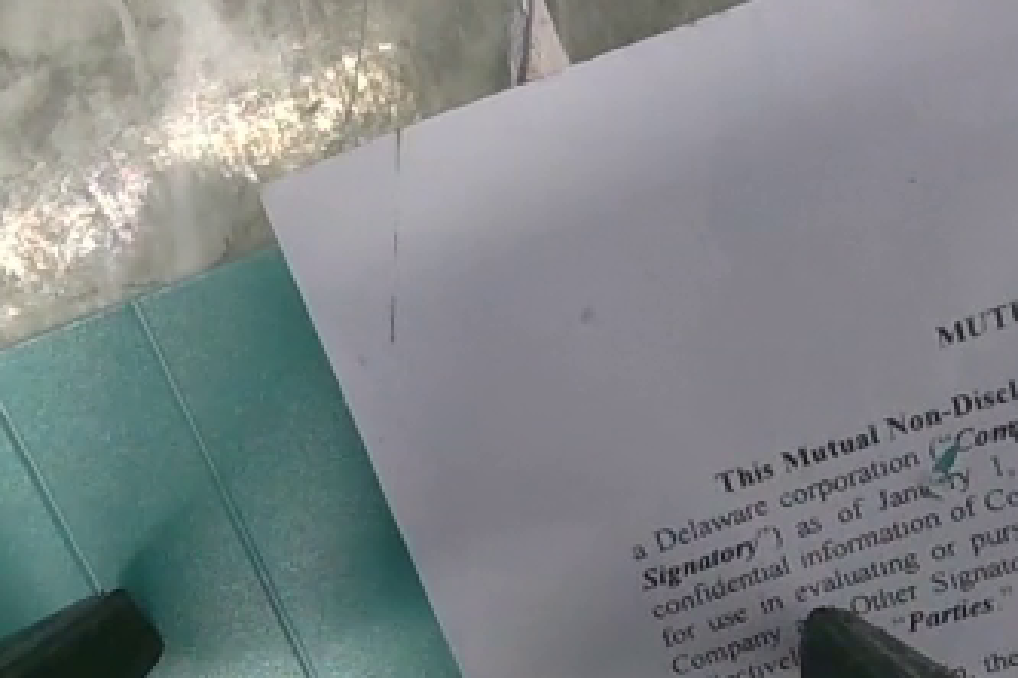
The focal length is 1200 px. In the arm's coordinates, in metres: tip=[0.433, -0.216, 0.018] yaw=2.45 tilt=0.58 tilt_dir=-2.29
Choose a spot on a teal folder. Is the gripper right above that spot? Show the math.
Teal folder: pixel (243, 630)
Spot straight below the gripper: (462, 621)
Offset right in the image ≈ -0.029 m
Offset up in the image ≈ -0.002 m
Image right, in the arm's axes = (cos(yaw), sin(yaw)) = (cos(2.45), sin(2.45)) = (-0.770, 0.638)
Image up, in the arm's axes = (-sin(yaw), cos(yaw)) = (-0.638, -0.770)
Move = offset right × image right + offset up × image up = -0.029 × (-0.770, 0.638) + (-0.002) × (-0.638, -0.770) = (0.024, -0.017) m
Goal = tip + move = (0.433, -0.216) + (0.024, -0.017) = (0.457, -0.233) m
Distance to move = √(0.024² + (-0.017)²) = 0.029 m
Lined up (within 0.02 m)? 0.029 ≥ 0.02, so no
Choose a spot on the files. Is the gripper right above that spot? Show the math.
Files: pixel (1004, 447)
Spot straight below the gripper: (462, 621)
Offset right in the image ≈ 0.064 m
Offset up in the image ≈ 0.025 m
Image right, in the arm's axes = (cos(yaw), sin(yaw)) = (cos(2.45), sin(2.45)) = (-0.770, 0.638)
Image up, in the arm's axes = (-sin(yaw), cos(yaw)) = (-0.638, -0.770)
Move = offset right × image right + offset up × image up = 0.064 × (-0.770, 0.638) + 0.025 × (-0.638, -0.770) = (-0.065, 0.022) m
Goal = tip + move = (0.433, -0.216) + (-0.065, 0.022) = (0.368, -0.194) m
Distance to move = √((-0.065)² + 0.022²) = 0.069 m
Lined up (within 0.02 m)? 0.069 ≥ 0.02, so no
